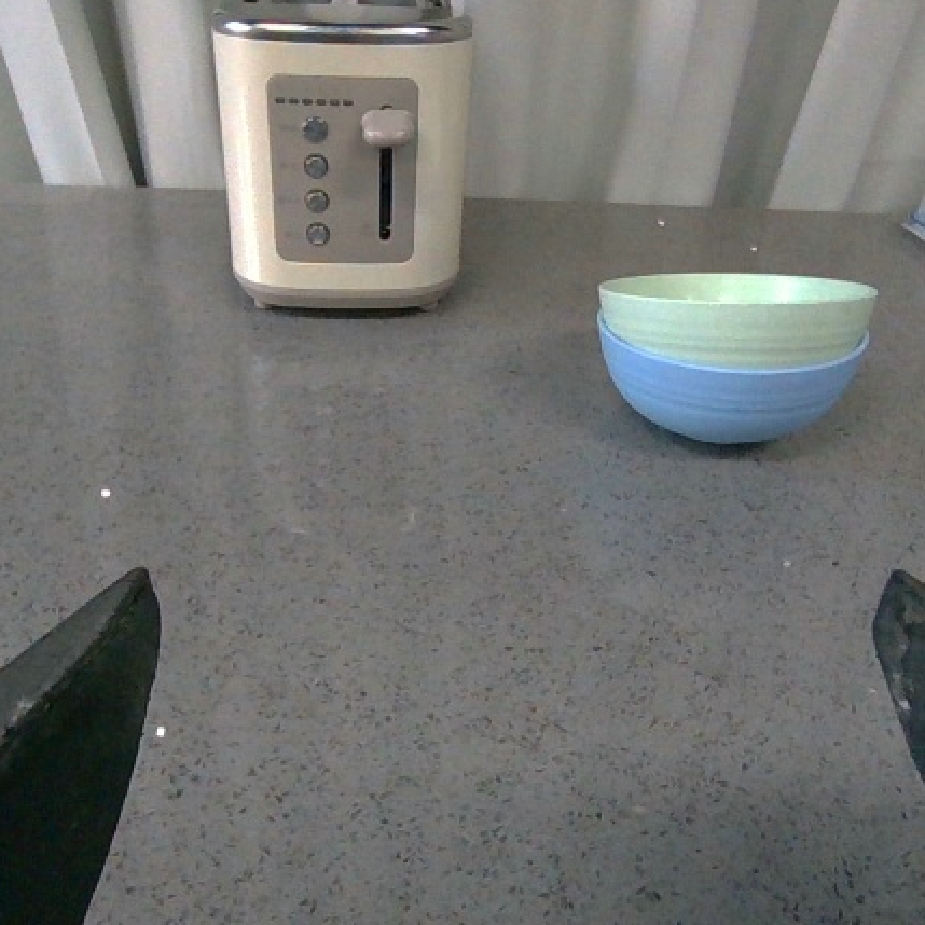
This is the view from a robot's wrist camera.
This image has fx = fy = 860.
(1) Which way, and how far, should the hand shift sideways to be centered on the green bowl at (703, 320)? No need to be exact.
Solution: right: 12 centimetres
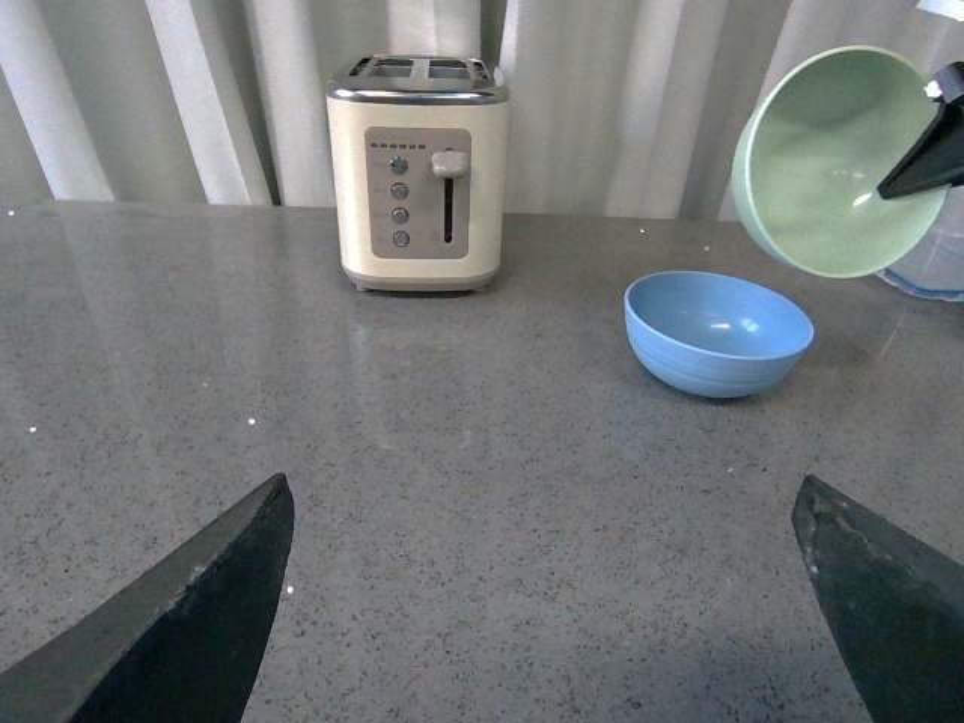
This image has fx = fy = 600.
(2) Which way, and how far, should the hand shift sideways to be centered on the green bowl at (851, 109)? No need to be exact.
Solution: right: 25 centimetres
